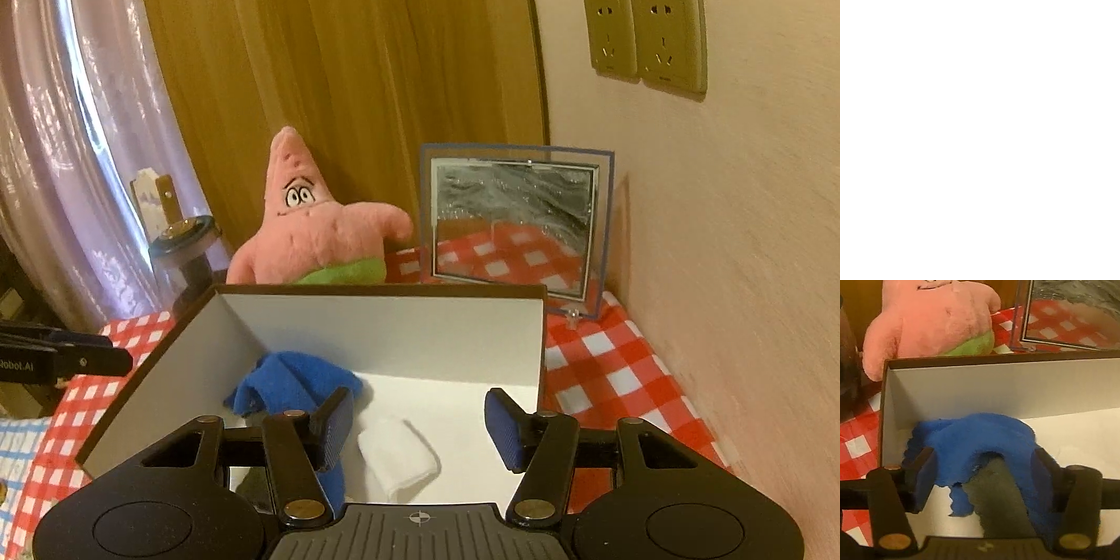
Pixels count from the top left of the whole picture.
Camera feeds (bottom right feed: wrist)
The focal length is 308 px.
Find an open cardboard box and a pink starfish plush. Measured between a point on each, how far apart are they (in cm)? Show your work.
Open cardboard box: pixel (1018, 361), depth ≈ 33.7 cm
Pink starfish plush: pixel (927, 304), depth ≈ 36.0 cm
Offset across the image ≈ 12.8 cm
Depth offset = 36.0 - 33.7 = 2.3 cm
Distance = √(offset across the image² + depth offset²) = √(12.8² + 2.3²) = 13.0 cm
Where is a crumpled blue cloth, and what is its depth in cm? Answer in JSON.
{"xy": [977, 439], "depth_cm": 30.6}
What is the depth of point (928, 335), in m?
0.359
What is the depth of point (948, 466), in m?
0.318
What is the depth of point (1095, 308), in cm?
47.9
